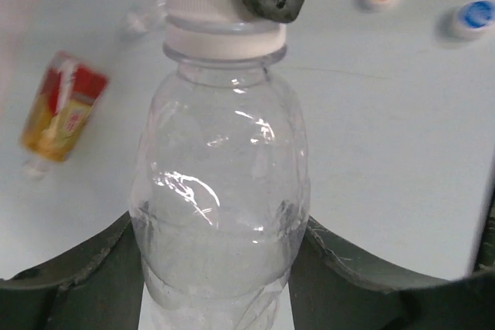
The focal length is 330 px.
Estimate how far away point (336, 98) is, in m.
0.328
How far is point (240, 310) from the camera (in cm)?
10.8
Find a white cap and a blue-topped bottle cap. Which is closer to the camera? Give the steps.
White cap: at (214, 31), depth ≈ 7.3 cm
Blue-topped bottle cap: at (477, 17), depth ≈ 27.3 cm
Comparison: 7.3 < 27.3
Closer to the camera: white cap
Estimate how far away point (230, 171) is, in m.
0.089
